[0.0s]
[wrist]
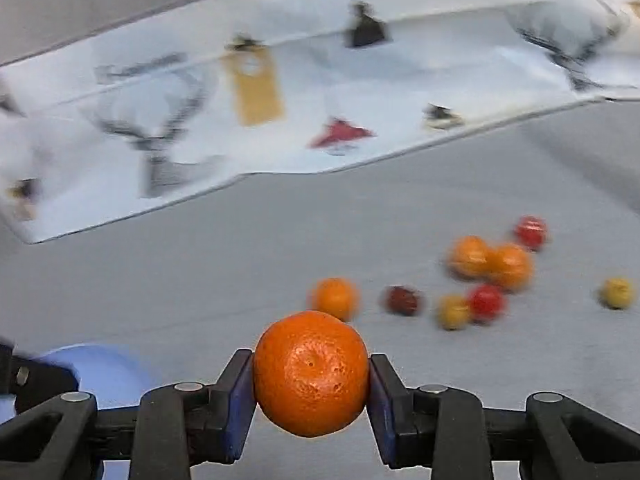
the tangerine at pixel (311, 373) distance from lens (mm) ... 122
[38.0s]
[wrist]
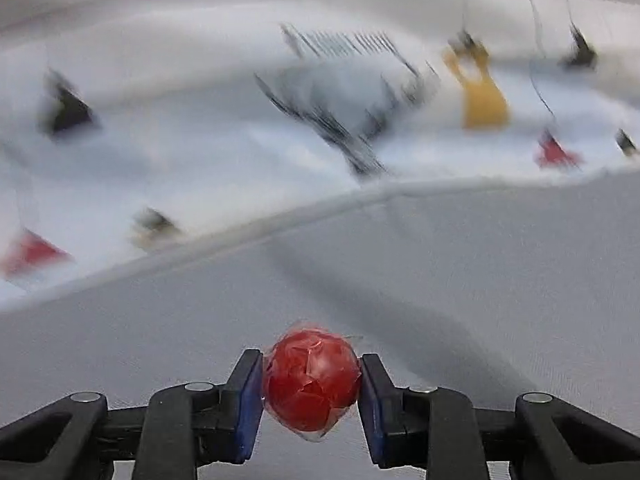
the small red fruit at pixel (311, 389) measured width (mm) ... 25
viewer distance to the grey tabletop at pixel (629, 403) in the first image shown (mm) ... 301
